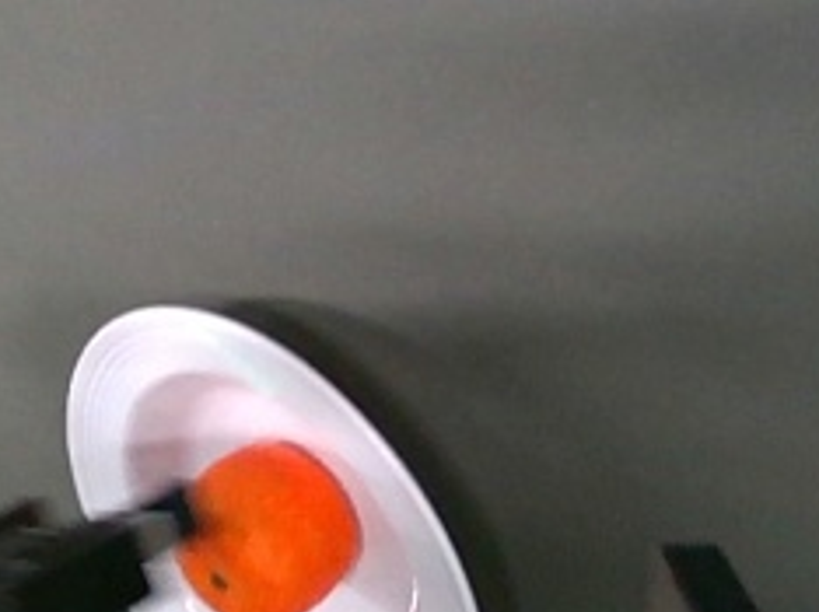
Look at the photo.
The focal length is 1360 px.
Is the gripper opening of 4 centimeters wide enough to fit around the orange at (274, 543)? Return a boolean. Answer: False
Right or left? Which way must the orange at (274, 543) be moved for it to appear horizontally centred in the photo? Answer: Right.
